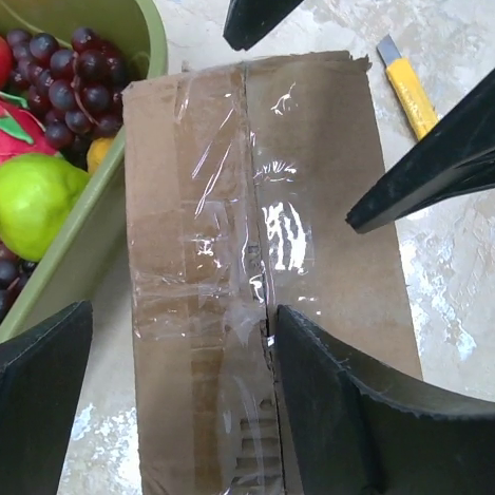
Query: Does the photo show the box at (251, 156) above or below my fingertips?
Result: Above
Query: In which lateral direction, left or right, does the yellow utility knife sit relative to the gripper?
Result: Right
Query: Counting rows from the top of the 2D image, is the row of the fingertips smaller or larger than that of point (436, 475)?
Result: Smaller
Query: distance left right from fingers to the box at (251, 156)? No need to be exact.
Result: Right 27mm
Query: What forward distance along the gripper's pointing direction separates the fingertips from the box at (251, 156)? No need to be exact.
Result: 54mm
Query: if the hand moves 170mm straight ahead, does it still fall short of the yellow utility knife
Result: Yes
